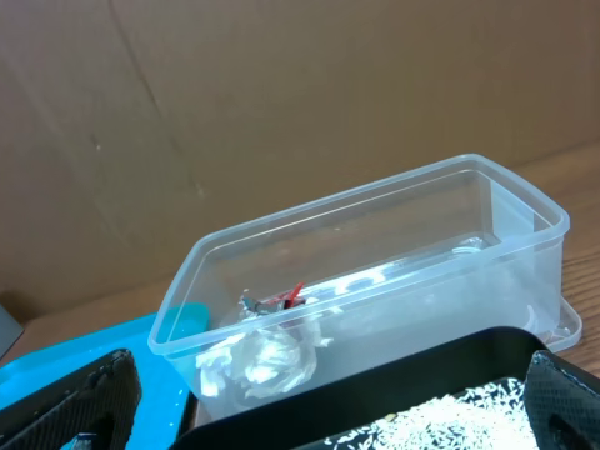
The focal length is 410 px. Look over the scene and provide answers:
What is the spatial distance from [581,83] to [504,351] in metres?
0.49

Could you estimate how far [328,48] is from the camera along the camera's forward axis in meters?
0.54

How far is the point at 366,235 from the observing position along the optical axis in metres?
0.45

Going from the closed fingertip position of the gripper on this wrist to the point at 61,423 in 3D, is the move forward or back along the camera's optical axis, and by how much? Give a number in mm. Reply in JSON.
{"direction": "back", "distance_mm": 22}

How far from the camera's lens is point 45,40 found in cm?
52.8

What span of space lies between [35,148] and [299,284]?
419mm

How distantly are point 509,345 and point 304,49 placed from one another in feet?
1.43

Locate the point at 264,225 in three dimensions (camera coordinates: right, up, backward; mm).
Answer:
(-38, -1, -446)

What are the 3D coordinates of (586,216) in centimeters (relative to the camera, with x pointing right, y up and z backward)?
(32.1, 0.9, -42.8)

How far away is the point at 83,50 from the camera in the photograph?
1.752ft

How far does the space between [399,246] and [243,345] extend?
23.4 cm

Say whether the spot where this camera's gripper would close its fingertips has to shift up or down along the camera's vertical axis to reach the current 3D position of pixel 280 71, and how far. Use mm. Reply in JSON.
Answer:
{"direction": "up", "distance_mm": 241}

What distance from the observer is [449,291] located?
282 millimetres

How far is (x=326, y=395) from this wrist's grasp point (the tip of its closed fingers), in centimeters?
21.0

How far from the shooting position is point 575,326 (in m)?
0.30

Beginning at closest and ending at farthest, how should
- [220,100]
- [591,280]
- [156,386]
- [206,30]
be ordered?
[591,280], [156,386], [206,30], [220,100]

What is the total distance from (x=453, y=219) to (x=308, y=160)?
241 mm

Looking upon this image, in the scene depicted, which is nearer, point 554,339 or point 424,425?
point 424,425

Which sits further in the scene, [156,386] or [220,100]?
[220,100]

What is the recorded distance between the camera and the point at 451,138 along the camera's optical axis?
592mm

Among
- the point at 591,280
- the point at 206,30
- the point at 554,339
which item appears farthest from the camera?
the point at 206,30

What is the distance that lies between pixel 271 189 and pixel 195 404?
13.02 inches

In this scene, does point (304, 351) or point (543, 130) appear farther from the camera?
point (543, 130)

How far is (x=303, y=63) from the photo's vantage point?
545 millimetres

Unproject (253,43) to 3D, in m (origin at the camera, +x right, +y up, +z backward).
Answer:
(-0.060, 0.238, -0.534)

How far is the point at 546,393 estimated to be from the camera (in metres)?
0.08

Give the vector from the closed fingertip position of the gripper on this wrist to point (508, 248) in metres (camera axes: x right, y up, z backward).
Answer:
(0.133, 0.019, -0.167)
